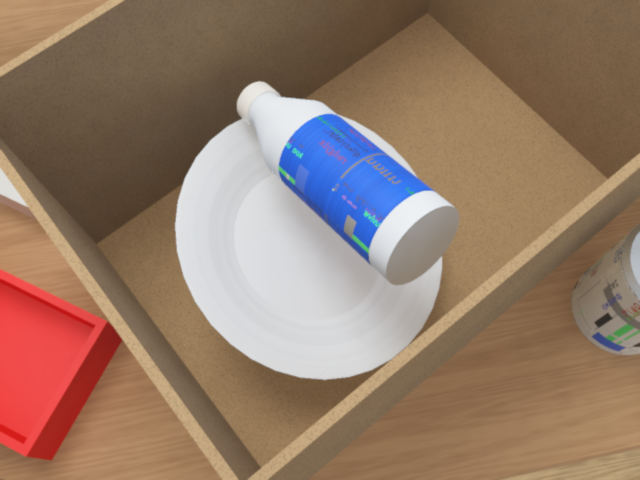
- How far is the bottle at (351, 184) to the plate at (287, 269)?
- 11.7 cm
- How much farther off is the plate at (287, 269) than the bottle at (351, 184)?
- 9.5 cm
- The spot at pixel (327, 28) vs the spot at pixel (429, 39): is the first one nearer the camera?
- yes
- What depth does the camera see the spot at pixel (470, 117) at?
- 60.3 cm
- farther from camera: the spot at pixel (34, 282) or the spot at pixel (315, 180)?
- the spot at pixel (34, 282)
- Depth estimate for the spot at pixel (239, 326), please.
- 45.3 cm
